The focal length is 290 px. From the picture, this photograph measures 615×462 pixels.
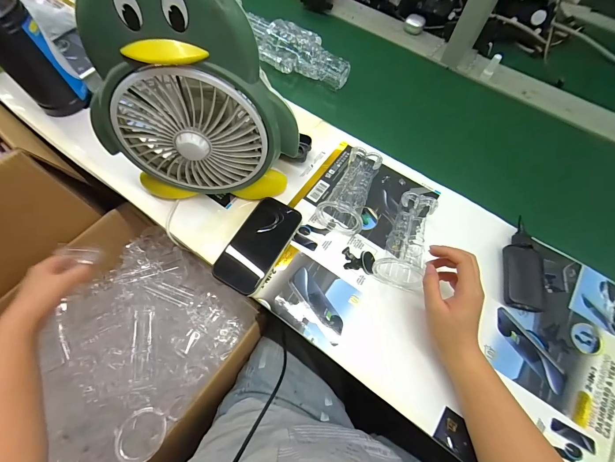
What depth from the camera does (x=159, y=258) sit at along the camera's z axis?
63.2 centimetres

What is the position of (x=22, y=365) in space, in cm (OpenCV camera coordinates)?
(-34.0, 16.0, 34.9)

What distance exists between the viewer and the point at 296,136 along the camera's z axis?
40.5 cm

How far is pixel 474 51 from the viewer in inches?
26.48

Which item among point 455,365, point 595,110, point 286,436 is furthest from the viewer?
point 595,110

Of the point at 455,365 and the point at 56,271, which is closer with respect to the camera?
the point at 455,365

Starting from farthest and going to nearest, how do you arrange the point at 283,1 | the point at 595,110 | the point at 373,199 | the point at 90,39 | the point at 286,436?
the point at 283,1, the point at 595,110, the point at 373,199, the point at 286,436, the point at 90,39

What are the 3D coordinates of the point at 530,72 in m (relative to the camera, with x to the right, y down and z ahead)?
(0.537, -0.380, 0.702)

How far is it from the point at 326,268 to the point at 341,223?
0.078 m

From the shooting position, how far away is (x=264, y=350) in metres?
0.548

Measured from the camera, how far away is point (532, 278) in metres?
0.429

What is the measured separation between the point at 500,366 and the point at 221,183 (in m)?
0.464

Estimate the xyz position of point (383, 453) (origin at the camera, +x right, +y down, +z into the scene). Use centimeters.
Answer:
(10.9, 32.0, 42.1)

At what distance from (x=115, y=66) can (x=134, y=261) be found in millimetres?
387

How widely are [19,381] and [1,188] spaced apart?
31.5 cm

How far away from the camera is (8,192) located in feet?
1.561

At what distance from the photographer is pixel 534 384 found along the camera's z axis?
0.376 meters

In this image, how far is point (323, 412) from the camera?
0.487 meters

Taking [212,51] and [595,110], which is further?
[595,110]

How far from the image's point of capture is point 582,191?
1.783 ft

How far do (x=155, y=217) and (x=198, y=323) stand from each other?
0.789 feet

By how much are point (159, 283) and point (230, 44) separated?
529mm

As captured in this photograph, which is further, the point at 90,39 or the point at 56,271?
the point at 56,271
